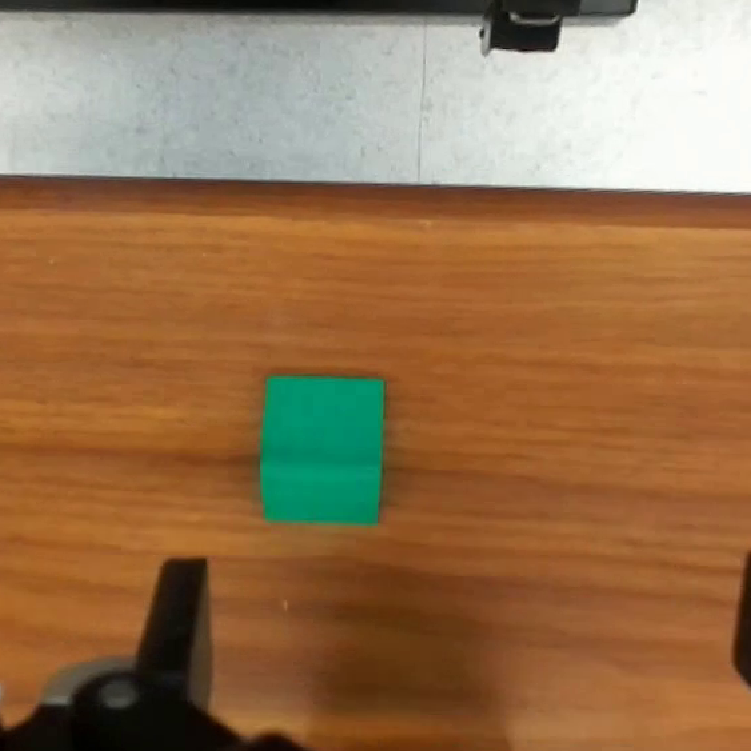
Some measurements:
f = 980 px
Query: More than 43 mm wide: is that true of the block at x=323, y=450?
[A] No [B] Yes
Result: A
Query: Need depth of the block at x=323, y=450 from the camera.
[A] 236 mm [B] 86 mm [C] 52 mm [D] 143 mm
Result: A
